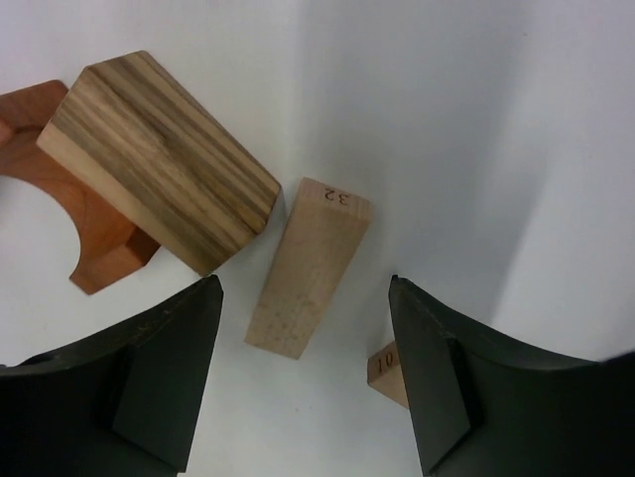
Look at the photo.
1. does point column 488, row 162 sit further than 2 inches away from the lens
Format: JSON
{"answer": true}
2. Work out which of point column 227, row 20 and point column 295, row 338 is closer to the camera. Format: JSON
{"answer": "point column 227, row 20"}
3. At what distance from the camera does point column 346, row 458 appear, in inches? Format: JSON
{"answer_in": 8.9}
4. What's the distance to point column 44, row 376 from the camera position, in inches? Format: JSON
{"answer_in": 2.2}
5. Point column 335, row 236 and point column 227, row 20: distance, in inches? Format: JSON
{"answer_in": 2.8}
